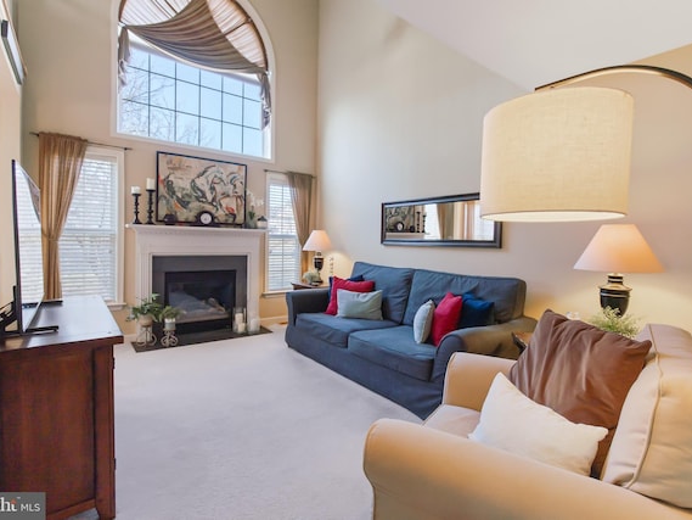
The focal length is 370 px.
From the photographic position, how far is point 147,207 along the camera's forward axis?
4425 mm

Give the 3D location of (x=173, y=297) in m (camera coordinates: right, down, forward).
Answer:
(-2.19, 0.48, 4.73)

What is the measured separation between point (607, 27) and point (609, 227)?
113cm

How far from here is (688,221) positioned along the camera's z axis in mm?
2296

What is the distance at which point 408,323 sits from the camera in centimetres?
356

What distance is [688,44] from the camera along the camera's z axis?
224 centimetres

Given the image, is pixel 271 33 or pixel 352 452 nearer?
pixel 352 452

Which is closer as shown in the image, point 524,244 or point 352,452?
point 352,452

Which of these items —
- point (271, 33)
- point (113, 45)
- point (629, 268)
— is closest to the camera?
point (629, 268)

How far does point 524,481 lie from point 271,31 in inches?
233

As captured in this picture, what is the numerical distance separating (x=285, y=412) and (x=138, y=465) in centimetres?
94

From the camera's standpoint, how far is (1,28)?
8.47ft

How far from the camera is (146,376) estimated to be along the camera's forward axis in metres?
3.29

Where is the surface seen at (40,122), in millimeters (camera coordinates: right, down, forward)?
(-3106, -1398, 3821)

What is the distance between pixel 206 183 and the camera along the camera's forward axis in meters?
4.77

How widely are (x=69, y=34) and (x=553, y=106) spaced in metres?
5.01

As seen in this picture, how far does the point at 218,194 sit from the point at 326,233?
61.5 inches

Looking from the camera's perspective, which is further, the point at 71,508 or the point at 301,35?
the point at 301,35

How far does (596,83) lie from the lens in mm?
2768

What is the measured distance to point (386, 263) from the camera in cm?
448

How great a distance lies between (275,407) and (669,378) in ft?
7.84

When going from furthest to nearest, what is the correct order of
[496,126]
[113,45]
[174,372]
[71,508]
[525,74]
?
[113,45] → [174,372] → [525,74] → [71,508] → [496,126]

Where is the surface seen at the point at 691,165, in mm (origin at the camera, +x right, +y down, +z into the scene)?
(2145, -589, 2286)
